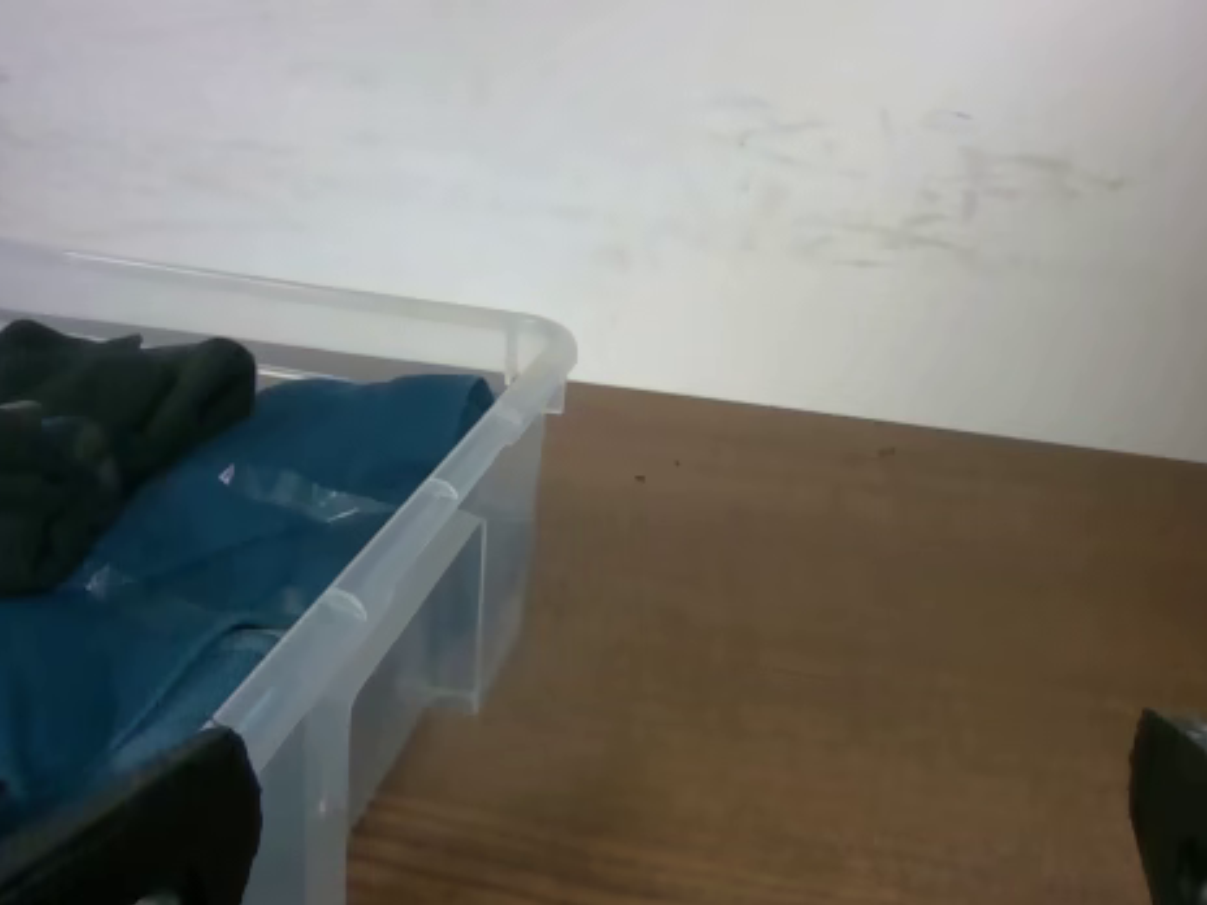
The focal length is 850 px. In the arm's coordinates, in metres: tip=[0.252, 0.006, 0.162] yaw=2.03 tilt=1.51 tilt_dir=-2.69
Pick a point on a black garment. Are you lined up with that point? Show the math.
Black garment: at (3, 438)
Where the gripper would land if lowered vertically: below the picture
Offset right in the picture ≈ -0.190 m
Offset up in the picture ≈ 0.154 m
Picture right, in the arm's axes = (cos(yaw), sin(yaw)) = (cos(2.03), sin(2.03)) = (-0.443, 0.896)
Picture up, in the arm's axes = (-sin(yaw), cos(yaw)) = (-0.896, -0.443)
Move = offset right × picture right + offset up × picture up = -0.190 × (-0.443, 0.896) + 0.154 × (-0.896, -0.443) = (-0.054, -0.238) m
Goal = tip + move = (0.252, 0.006) + (-0.054, -0.238) = (0.198, -0.232) m
Distance to move = √((-0.054)² + (-0.238)²) = 0.244 m
Lined up (within 0.02 m)? 0.244 ≥ 0.02, so no
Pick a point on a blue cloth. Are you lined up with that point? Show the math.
Blue cloth: at (61, 680)
Where the gripper would land if lowered vertically: below the picture
Offset right in the picture ≈ -0.139 m
Offset up in the picture ≈ 0.088 m
Picture right, in the arm's axes = (cos(yaw), sin(yaw)) = (cos(2.03), sin(2.03)) = (-0.443, 0.896)
Picture up, in the arm's axes = (-sin(yaw), cos(yaw)) = (-0.896, -0.443)
Move = offset right × picture right + offset up × picture up = -0.139 × (-0.443, 0.896) + 0.088 × (-0.896, -0.443) = (-0.017, -0.164) m
Goal = tip + move = (0.252, 0.006) + (-0.017, -0.164) = (0.235, -0.158) m
Distance to move = √((-0.017)² + (-0.164)²) = 0.165 m
Lined up (within 0.02 m)? 0.165 ≥ 0.02, so no
